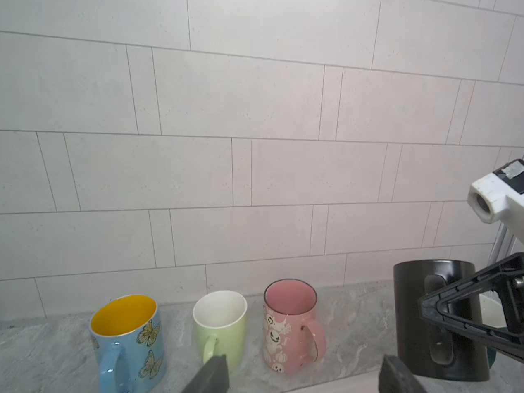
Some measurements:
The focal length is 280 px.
Project the centers of the blue butterfly mug at (x=141, y=341) and the pink mug at (x=292, y=329) onto the image's horizontal axis. Which end of the resulting interval, left or right, comes from the blue butterfly mug at (x=141, y=341)?
Left.

Scanning the image left to right, which of the blue butterfly mug at (x=141, y=341) or the pink mug at (x=292, y=329) would the arm reach last?
The pink mug.

